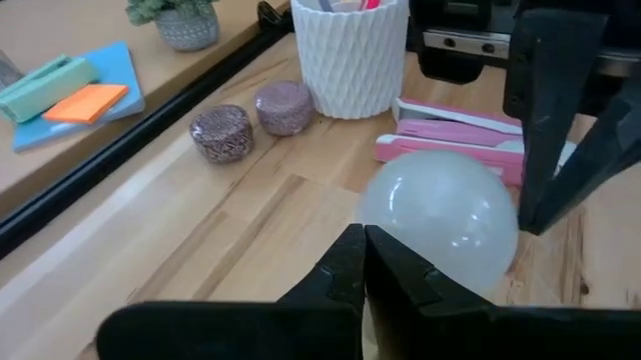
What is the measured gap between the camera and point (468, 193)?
117 mm

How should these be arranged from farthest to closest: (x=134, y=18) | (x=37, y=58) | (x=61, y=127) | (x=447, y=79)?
(x=37, y=58) → (x=134, y=18) → (x=61, y=127) → (x=447, y=79)

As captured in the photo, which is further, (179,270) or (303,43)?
(303,43)

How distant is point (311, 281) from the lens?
2.63 inches

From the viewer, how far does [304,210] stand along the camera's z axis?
0.298 meters

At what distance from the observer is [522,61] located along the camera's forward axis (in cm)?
13.6

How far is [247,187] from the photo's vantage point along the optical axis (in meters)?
0.324

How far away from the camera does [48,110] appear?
424mm

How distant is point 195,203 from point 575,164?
295 millimetres

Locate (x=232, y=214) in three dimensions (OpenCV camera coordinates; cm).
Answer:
(-8.4, 2.9, 30.2)

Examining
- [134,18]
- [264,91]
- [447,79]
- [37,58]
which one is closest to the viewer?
[447,79]

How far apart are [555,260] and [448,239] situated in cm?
19.4

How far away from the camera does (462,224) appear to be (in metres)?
0.113

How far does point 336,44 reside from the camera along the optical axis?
306 mm

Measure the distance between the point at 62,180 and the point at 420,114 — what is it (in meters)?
0.375

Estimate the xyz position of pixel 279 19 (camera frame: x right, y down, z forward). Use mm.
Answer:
(-72, -272, 535)

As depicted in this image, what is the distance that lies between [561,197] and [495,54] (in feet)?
0.282

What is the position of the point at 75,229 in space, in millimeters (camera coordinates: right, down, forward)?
(-237, 45, 306)

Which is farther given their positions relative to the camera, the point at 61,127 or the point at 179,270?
the point at 61,127

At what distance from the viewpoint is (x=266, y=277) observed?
257 mm

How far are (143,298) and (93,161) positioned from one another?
0.591 feet

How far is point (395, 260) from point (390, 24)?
282 millimetres

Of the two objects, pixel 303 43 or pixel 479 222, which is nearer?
pixel 479 222
